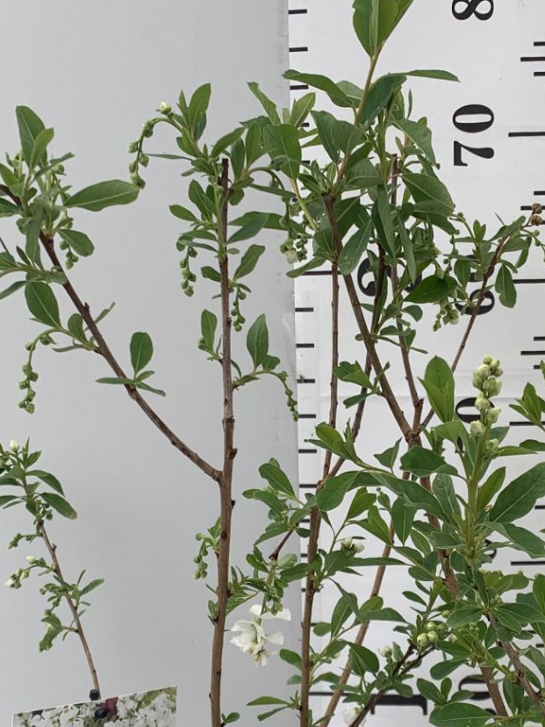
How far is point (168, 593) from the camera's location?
1.34 meters

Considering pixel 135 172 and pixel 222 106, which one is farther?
pixel 222 106

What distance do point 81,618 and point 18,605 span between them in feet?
0.23

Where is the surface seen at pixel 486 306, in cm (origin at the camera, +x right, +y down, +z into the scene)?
(22, -6, 127)

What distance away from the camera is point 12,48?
136cm

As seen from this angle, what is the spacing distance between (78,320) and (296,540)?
447 mm

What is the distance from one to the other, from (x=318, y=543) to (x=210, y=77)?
0.53 metres

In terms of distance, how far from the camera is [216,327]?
43.1 inches

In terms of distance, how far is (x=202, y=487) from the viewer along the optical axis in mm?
1338

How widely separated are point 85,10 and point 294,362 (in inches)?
16.4

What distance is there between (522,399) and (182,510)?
18.5 inches

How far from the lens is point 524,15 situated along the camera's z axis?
1271 mm

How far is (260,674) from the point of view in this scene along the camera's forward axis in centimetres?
132

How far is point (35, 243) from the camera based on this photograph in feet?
3.07

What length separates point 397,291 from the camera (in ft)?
3.14

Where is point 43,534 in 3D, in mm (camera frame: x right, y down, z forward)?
(-202, 152, 1132)

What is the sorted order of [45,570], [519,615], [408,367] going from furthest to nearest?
[45,570] > [408,367] > [519,615]

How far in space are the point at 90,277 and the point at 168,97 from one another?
7.9 inches

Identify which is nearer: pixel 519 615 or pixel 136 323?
pixel 519 615

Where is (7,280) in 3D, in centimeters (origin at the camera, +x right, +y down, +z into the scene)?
(-28, -8, 137)

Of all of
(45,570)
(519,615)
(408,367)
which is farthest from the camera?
(45,570)

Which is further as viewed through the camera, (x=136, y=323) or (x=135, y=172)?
(x=136, y=323)

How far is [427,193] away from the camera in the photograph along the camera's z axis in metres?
0.95
